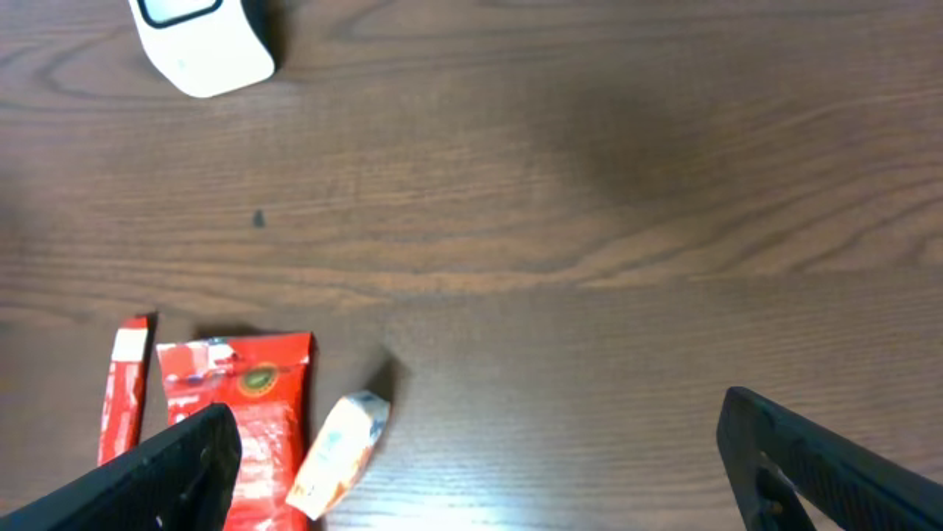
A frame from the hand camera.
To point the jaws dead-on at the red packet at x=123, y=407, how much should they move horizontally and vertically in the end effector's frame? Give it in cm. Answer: left: 27.5 and down: 19.0
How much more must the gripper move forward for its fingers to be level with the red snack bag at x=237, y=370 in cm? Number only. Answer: 21.5
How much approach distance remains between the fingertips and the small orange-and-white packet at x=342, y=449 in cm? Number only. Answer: 15.3
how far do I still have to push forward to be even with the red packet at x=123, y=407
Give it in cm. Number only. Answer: 22.1
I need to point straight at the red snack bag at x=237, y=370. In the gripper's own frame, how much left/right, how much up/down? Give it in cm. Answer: left: 17.2 and down: 14.8
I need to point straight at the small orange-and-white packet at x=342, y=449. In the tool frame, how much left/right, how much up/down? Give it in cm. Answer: left: 8.0 and down: 16.0
